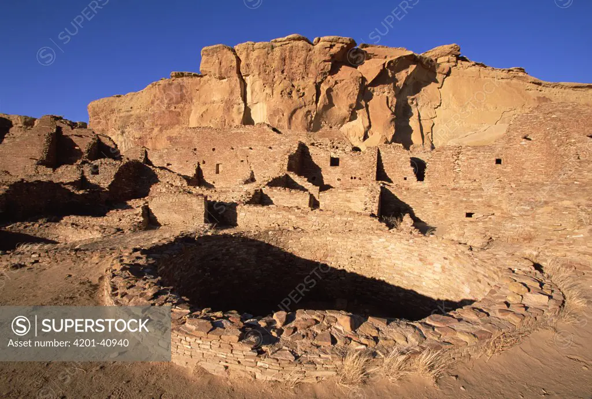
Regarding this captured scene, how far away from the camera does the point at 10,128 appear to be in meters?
20.3

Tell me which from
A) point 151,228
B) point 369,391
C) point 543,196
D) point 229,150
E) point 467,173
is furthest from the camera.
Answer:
point 229,150

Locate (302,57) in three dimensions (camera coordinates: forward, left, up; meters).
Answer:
(18.75, -0.44, 9.45)

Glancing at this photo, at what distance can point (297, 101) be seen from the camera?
19.3 m

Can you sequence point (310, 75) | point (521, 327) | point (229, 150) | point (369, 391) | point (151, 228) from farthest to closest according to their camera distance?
point (310, 75) → point (229, 150) → point (151, 228) → point (521, 327) → point (369, 391)

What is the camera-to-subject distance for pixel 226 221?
32.2 feet

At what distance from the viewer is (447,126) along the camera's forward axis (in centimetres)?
2180

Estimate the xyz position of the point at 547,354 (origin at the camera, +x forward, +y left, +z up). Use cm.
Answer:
(306, -274, -169)

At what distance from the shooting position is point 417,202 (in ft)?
36.8

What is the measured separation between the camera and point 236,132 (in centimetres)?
1591

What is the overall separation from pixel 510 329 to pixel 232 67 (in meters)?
21.0

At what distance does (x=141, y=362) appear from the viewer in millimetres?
3256

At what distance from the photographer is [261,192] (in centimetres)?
1106

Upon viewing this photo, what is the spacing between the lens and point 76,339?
364cm

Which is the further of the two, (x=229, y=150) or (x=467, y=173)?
(x=229, y=150)

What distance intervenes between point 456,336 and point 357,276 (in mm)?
4503

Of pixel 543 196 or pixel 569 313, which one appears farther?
pixel 543 196

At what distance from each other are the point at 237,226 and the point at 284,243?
2.22m

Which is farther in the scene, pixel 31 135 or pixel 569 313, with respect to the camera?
pixel 31 135

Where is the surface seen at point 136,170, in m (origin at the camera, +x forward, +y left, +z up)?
(14.81, 8.41, 1.50)

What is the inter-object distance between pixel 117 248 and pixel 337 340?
625cm

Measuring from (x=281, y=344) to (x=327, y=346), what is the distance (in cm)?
49

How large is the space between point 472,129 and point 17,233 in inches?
1027
